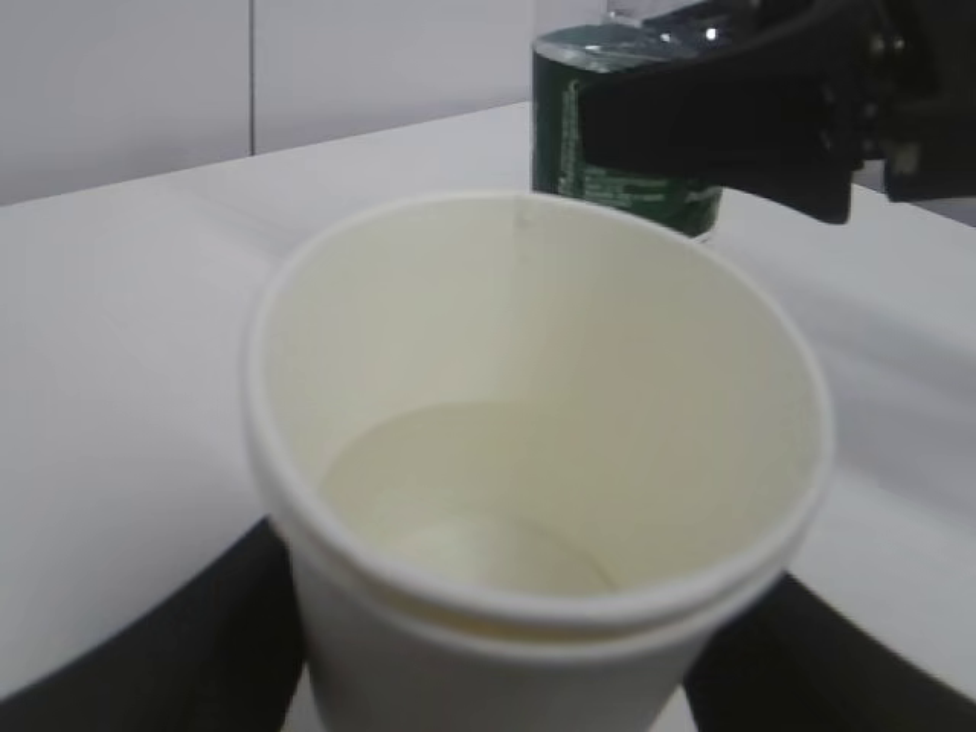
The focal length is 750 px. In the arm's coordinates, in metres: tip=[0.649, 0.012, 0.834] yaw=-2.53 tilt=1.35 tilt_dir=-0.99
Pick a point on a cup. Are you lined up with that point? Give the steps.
Cup: at (534, 459)
Where the gripper would land, going straight down: below the image
Gap right in the image ~ 0.006 m
Gap up in the image ~ 0.020 m
Image right, in the arm's axes = (cos(yaw), sin(yaw)) = (cos(-2.53), sin(-2.53)) = (-0.819, -0.574)
Image up, in the arm's axes = (-sin(yaw), cos(yaw)) = (0.574, -0.819)
Move = gap right * image right + gap up * image up = 0.006 * (-0.819, -0.574) + 0.020 * (0.574, -0.819) = (0.007, -0.020) m
Goal = tip + move = (0.649, 0.012) + (0.007, -0.020) = (0.656, -0.008) m
Distance to move = sqrt(0.007**2 + (-0.020)**2) = 0.021 m
Lined up (within 0.02 m)? 0.021 >= 0.02, so no
